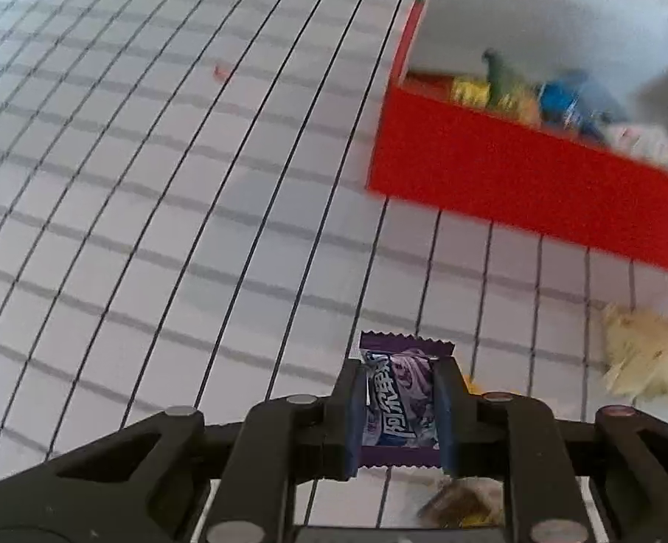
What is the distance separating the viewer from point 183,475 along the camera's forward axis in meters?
0.083

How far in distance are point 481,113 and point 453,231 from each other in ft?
0.346

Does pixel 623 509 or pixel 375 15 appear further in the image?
pixel 375 15

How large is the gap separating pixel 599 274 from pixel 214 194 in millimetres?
280

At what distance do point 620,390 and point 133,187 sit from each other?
0.350m

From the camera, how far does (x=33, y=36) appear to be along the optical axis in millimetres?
455

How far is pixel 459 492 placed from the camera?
0.263m

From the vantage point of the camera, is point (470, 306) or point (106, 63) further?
point (106, 63)

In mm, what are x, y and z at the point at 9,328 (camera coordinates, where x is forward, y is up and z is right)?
(314, -39, -212)

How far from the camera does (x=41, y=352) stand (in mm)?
309

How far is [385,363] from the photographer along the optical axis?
0.149 metres

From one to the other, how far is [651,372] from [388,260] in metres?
0.184

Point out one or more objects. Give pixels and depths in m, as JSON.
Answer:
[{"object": "purple candy packet", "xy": [402, 405], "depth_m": 0.141}]

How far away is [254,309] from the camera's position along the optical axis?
336 millimetres

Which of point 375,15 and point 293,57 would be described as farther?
point 375,15

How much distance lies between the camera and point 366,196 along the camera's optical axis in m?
0.384

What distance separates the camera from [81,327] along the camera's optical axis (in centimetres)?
32.0

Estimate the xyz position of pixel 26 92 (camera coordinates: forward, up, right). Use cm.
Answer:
(41.7, 15.1, -27.7)
